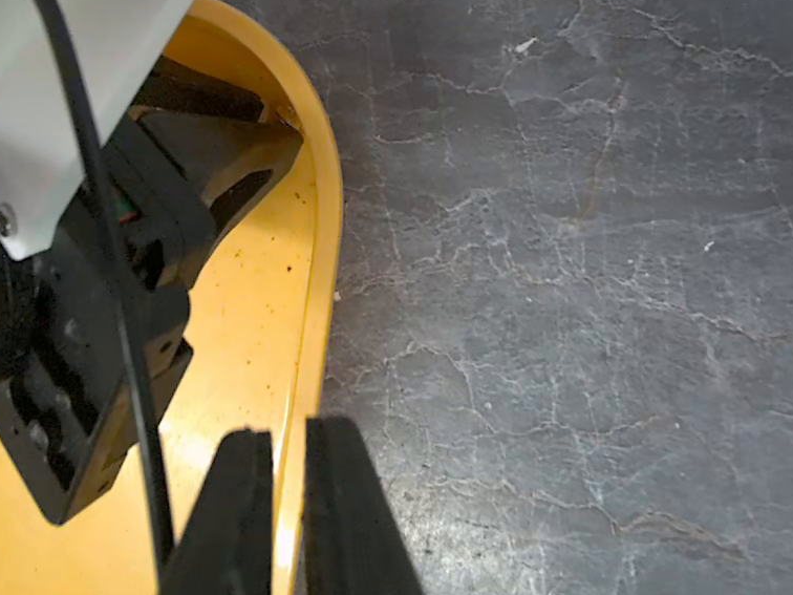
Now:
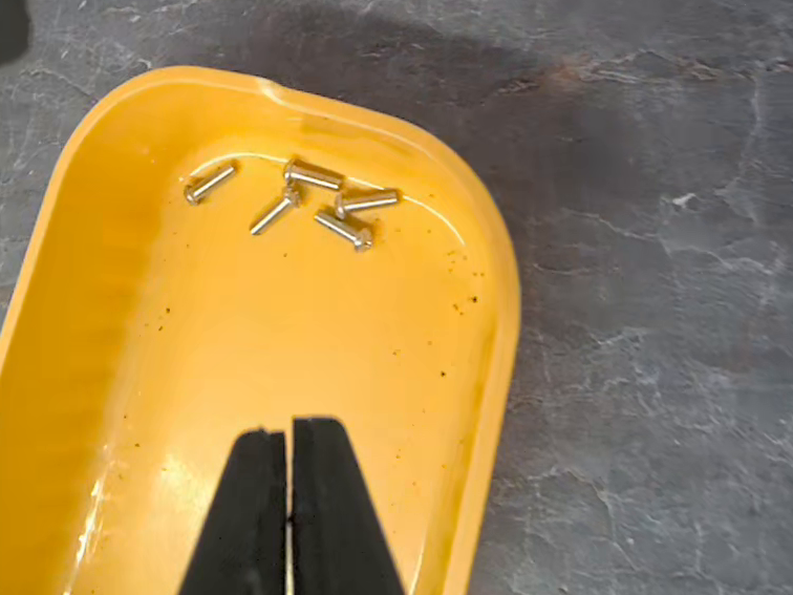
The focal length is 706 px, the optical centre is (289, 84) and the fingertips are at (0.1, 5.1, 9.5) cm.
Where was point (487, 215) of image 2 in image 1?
[304, 92]
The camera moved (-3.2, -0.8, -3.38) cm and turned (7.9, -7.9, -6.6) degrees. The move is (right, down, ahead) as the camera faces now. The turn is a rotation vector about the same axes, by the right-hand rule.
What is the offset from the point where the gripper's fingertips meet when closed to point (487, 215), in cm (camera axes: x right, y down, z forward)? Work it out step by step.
Match in image 1: (304, 92)
Lens distortion: small
Without the rotation = (304, 92) rotated by (-7.9, 7.9, 6.6) degrees = (396, 198)
Parallax in x = 396 − 487 = -91 px
Pixels from centre = 396 − 289 = 107 px
Depth = (focal length × move right − pixels from centre × move ahead) ÷ parallax = (706 × (-3.2) − 107 × (-3.38)) ÷ (-91) = (-2259.2 − (-361.66)) ÷ (-91) = -1897.54 ÷ (-91) = 20.9 cm
Right of the camera ≈ 5.9 cm
Down from the camera ≈ 3.6 cm
From the fingertips = (right, down, depth) − fingertips = (5.9, 3.6, 20.9) − (0.1, 5.1, 9.5) = (5.8, -1.5, 11.4) cm
Would closing now pinch that exact spot? no
